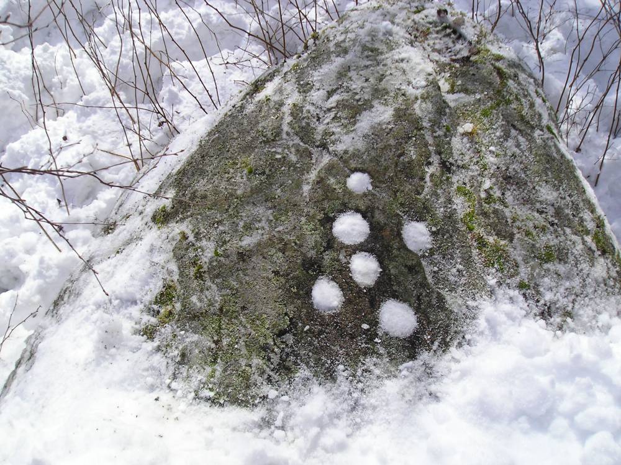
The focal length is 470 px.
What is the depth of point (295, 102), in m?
1.28
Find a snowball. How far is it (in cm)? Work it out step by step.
Pixel: (397, 319)
Endpoints: (382, 304), (413, 332)
Size in the image = √((413 - 382)² + (332 - 304)²) = 42 px
Physical size ≈ 9.0 cm
Depth = focal length · physical size / size in the image = 470 · 9.0 / 42 = 100.7 cm
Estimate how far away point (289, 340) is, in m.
1.02
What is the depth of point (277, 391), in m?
0.99
